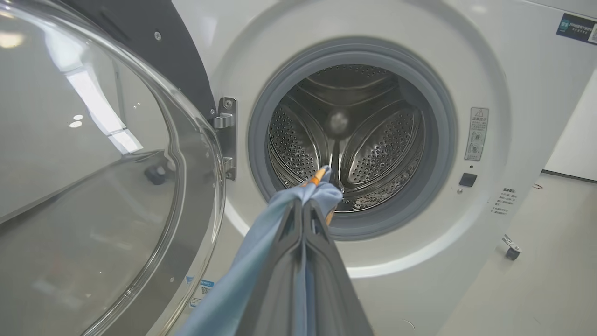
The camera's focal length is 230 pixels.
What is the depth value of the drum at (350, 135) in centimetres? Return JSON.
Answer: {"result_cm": 39.4}
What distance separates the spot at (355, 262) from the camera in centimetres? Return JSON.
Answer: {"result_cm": 45.0}
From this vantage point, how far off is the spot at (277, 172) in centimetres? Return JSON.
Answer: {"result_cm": 40.6}
